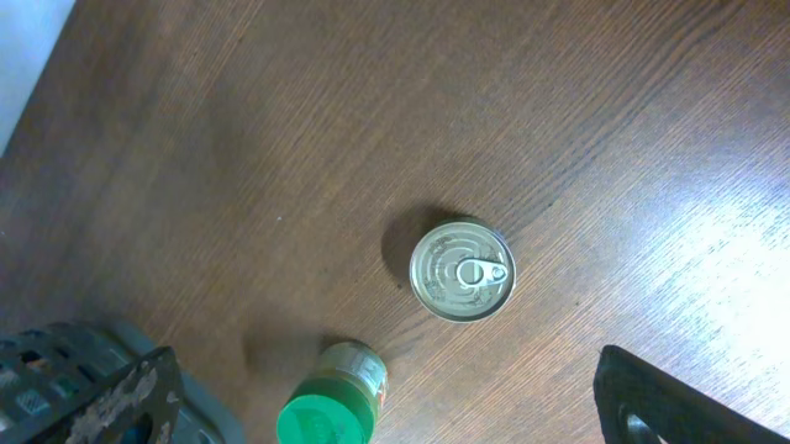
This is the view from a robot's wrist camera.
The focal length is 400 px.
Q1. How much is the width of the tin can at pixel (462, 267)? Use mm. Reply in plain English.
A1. My estimate is 74 mm.

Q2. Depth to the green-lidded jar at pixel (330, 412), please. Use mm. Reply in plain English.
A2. About 273 mm.

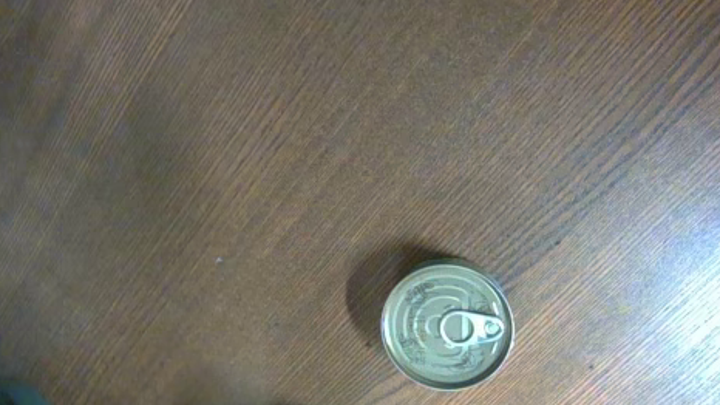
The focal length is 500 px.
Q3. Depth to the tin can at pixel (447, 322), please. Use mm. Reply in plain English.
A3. About 291 mm.

